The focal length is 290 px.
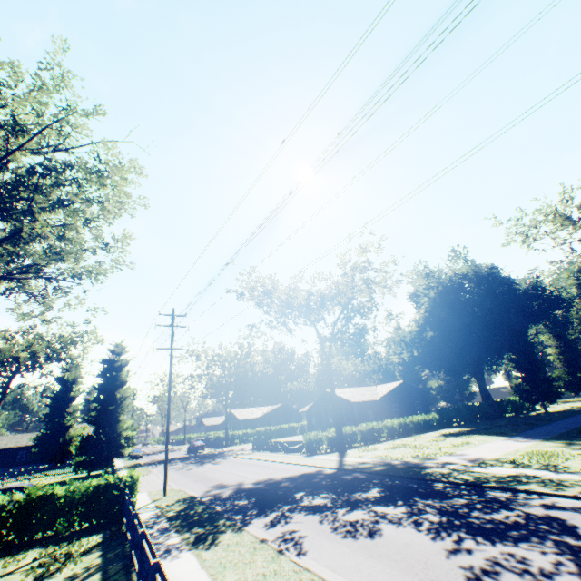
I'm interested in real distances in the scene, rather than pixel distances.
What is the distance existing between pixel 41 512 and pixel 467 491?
58.9ft

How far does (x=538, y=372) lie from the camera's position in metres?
42.4

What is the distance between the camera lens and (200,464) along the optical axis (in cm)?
3148

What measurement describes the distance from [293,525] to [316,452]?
19.1m

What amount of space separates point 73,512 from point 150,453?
188 ft

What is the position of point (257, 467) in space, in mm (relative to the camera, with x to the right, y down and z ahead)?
(-2812, 14986, 24656)

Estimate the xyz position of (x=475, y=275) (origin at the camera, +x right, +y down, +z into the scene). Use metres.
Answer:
(28.10, -2.28, 44.19)

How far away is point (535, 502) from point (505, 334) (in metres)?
43.8

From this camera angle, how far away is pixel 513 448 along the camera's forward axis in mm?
19031

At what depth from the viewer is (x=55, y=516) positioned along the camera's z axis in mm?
12727

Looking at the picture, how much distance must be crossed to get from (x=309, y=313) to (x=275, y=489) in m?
21.7

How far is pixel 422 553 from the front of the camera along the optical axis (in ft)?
24.0

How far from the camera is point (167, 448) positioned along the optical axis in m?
18.2

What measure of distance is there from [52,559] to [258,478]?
38.5ft

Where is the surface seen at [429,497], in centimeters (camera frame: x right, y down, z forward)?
(546, 813, 1138)

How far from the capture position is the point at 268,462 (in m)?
26.6

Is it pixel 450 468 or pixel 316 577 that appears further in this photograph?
pixel 450 468

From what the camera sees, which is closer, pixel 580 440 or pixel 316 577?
pixel 316 577

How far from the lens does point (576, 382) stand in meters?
60.5

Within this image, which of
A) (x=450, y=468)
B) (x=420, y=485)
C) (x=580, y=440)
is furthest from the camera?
(x=580, y=440)

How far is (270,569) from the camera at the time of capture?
7.23 metres

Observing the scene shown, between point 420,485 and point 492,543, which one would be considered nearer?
point 492,543

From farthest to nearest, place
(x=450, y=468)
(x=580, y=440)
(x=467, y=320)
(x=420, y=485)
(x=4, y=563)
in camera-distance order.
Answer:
1. (x=467, y=320)
2. (x=580, y=440)
3. (x=450, y=468)
4. (x=420, y=485)
5. (x=4, y=563)
